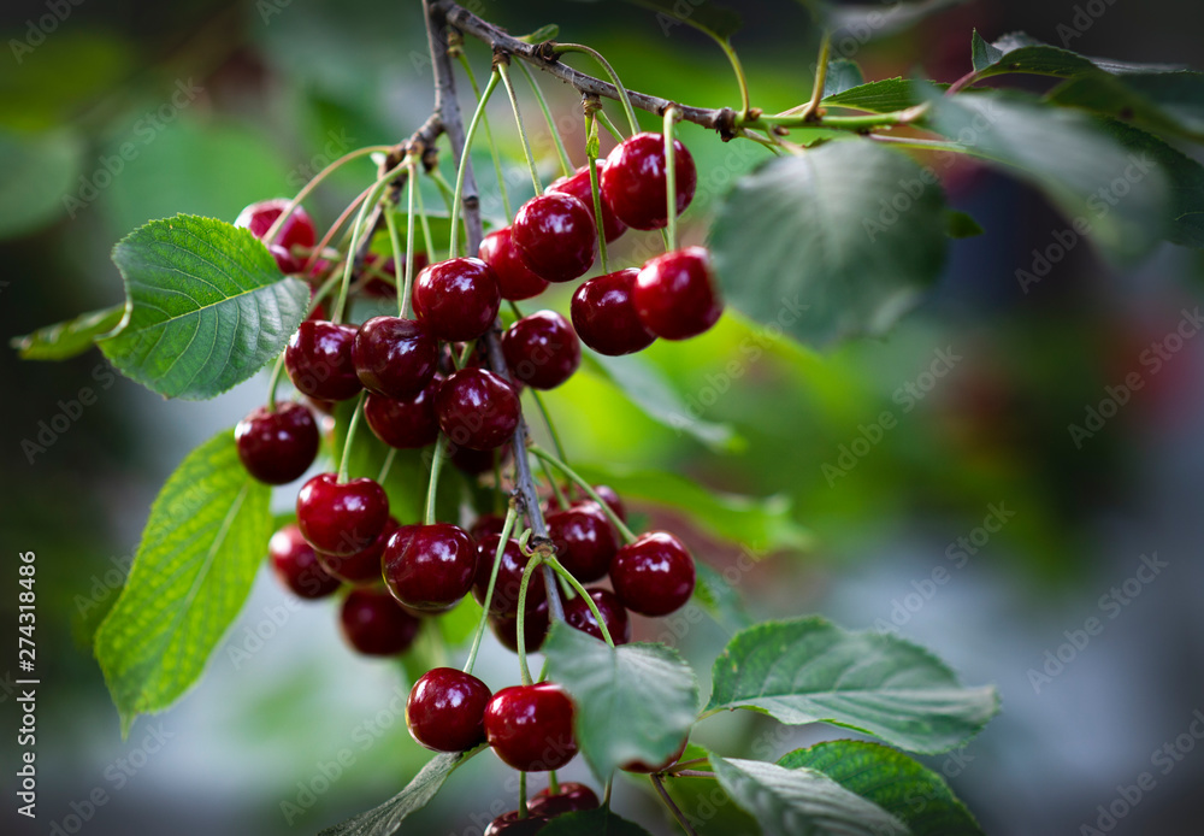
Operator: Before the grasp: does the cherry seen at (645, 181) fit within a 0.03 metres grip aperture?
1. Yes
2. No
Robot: 1
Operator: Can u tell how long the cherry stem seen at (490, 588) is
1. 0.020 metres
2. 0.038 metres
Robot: 2
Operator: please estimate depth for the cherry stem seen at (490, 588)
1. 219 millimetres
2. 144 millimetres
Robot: 1
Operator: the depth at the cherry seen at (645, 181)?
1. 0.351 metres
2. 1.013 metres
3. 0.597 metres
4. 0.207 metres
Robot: 4
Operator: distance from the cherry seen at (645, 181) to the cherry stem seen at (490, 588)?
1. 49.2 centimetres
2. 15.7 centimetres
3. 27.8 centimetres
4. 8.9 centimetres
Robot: 4
